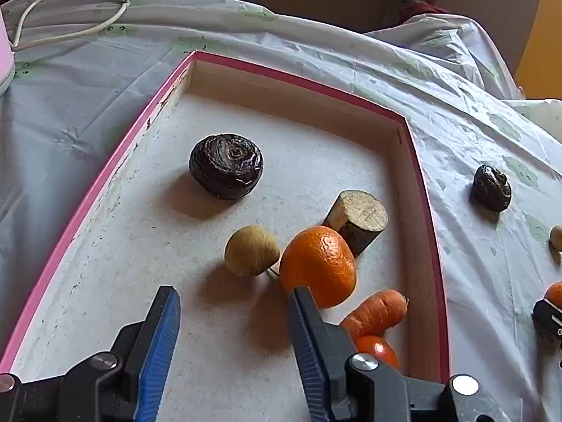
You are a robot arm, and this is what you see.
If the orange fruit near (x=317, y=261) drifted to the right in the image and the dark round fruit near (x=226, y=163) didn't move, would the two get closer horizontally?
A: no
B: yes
A
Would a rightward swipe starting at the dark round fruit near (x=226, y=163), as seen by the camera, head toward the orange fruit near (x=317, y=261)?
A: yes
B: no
A
